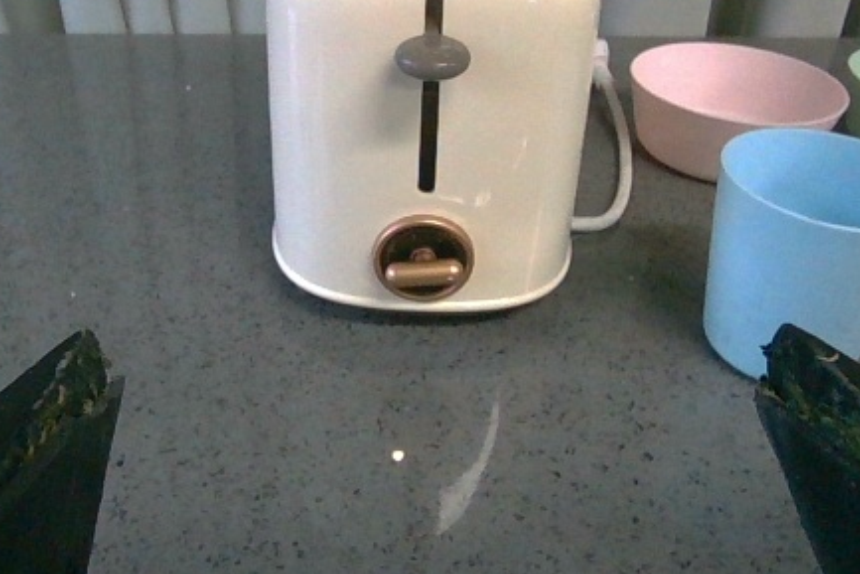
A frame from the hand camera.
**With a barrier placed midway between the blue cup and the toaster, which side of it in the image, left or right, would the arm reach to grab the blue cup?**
Right

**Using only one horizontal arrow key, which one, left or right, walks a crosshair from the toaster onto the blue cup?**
Right

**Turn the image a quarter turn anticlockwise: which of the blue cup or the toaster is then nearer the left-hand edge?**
The toaster

